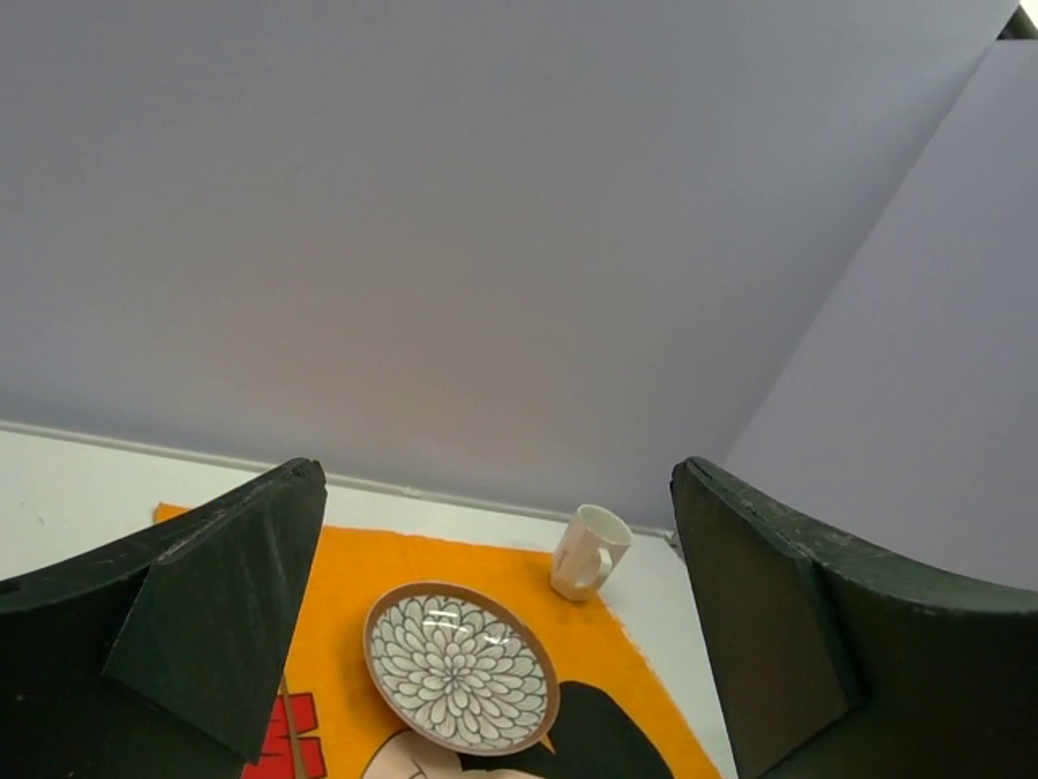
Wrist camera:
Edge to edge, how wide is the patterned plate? Approximately 20.4 cm.
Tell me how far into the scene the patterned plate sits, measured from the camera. Approximately 63.4 cm.
